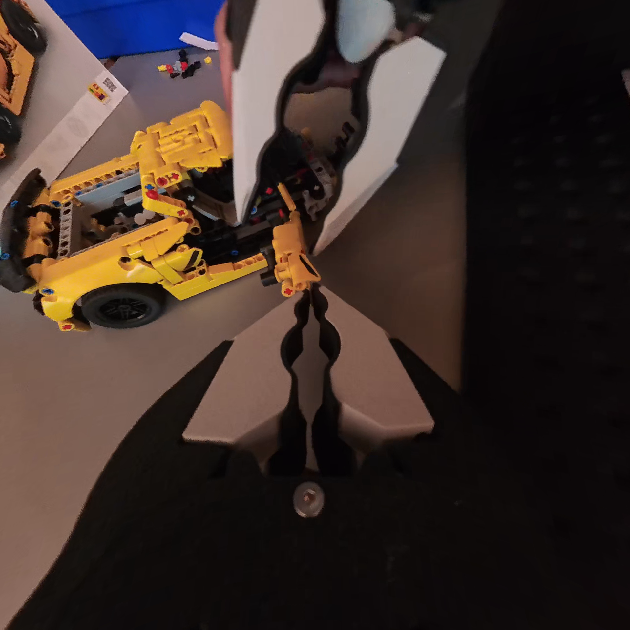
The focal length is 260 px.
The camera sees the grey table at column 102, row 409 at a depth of 17.4 centimetres.
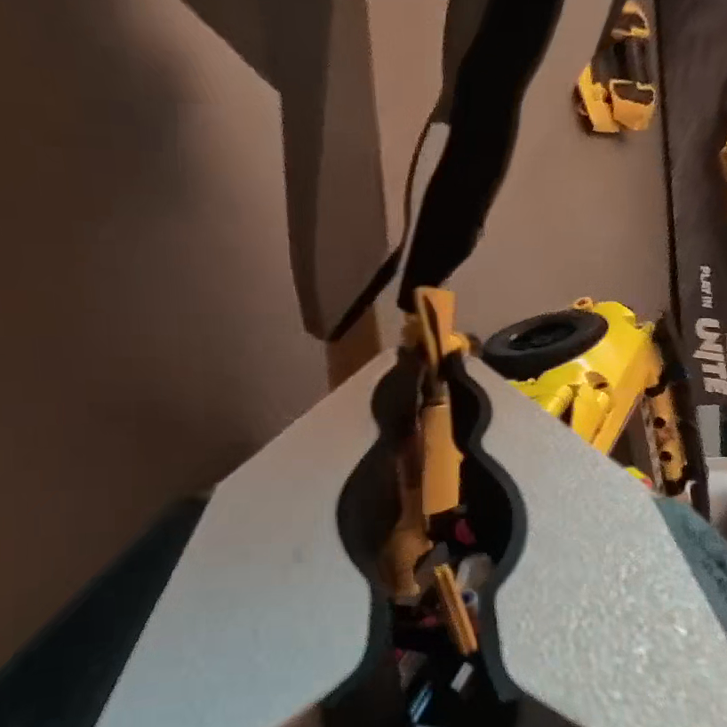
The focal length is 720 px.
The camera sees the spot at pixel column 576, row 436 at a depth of 10.4 centimetres.
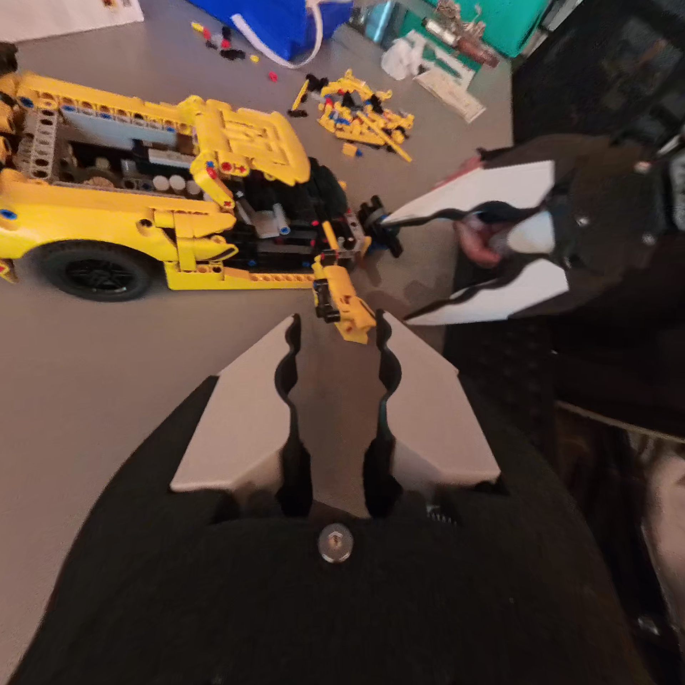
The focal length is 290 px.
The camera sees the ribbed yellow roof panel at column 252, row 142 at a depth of 16.6 centimetres.
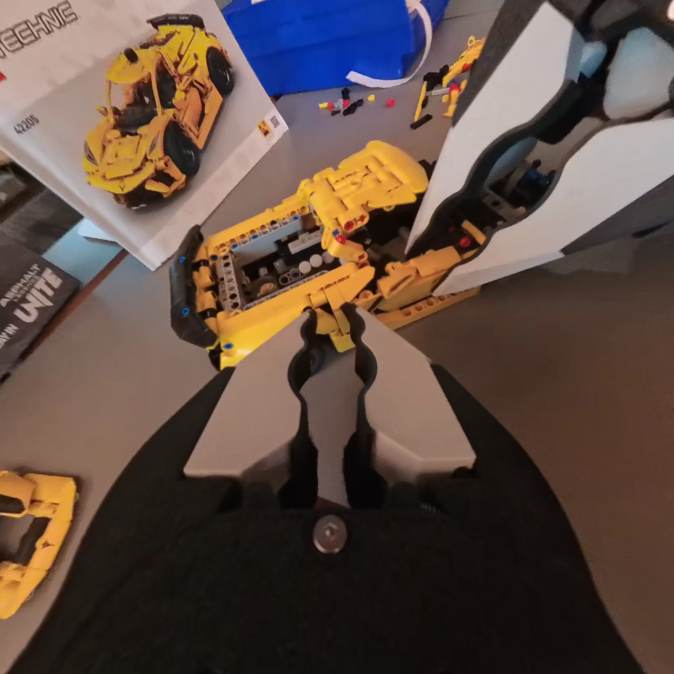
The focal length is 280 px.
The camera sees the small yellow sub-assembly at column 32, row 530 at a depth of 17.9 centimetres.
